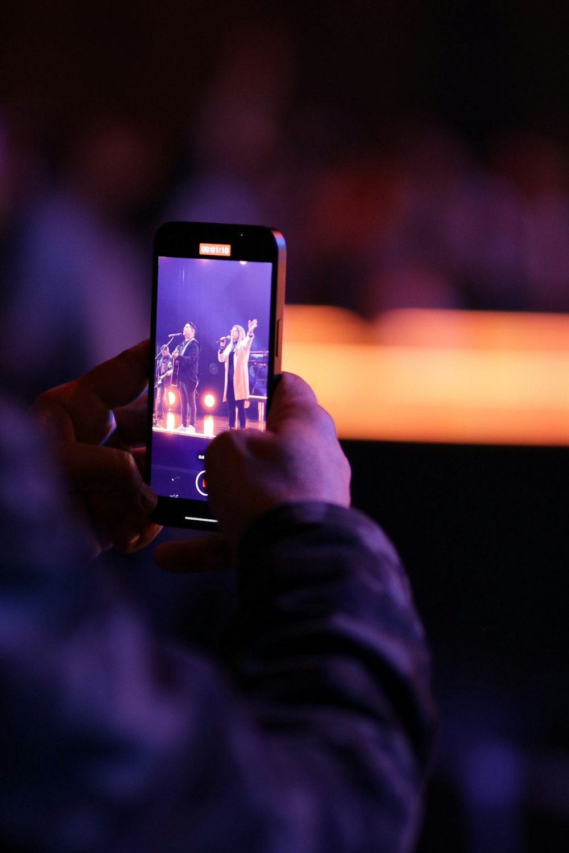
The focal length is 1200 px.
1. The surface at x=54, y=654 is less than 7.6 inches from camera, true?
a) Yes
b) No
b
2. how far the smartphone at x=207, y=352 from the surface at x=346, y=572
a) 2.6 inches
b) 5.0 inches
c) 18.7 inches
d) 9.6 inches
d
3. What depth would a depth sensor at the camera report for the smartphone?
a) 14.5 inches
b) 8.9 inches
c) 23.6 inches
c
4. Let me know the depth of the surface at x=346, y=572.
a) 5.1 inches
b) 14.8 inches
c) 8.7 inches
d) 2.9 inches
b
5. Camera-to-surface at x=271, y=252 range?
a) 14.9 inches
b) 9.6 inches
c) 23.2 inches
c
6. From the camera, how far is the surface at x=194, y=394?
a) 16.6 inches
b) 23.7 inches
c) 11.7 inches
b
